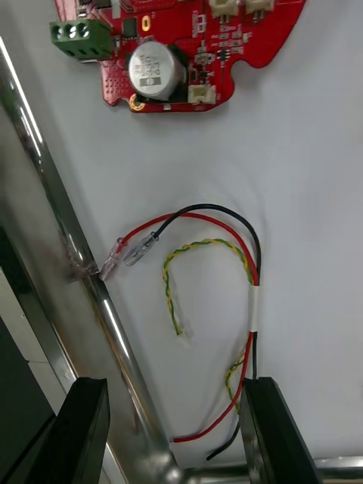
Going straight from the green terminal block near <82, 39> to the circuit board near <208, 41> covers 43 millimeters.
The breadth of the green terminal block is about 21 millimeters.
The estimated depth of the green terminal block from the camera is 101 millimeters.
